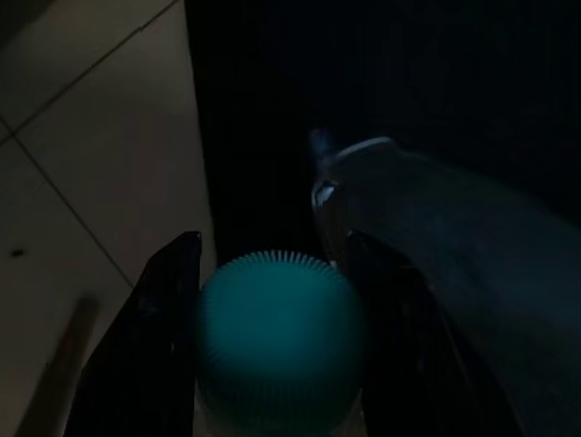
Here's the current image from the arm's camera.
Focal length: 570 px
Q: Find the distance between the spot at pixel (126, 103) and the camera.
A: Somewhere near 59.6 centimetres.
Q: Find the distance between the spot at pixel (104, 24) and the camera.
A: Somewhere near 56.9 centimetres.
Q: Find the distance between the spot at pixel (47, 63) and the camera.
A: Somewhere near 58.2 centimetres.
Q: Find the distance between the spot at pixel (256, 380) and the camera.
A: Somewhere near 8.2 centimetres.
Q: Find the distance between the spot at pixel (184, 70) and the camera.
A: Somewhere near 58.3 centimetres.
Q: Find the distance between the spot at pixel (457, 354) and the camera.
A: Somewhere near 7.4 centimetres.
Q: Work out how far the spot at pixel (46, 34) is from the camera's viewpoint.
A: Roughly 57.1 centimetres.
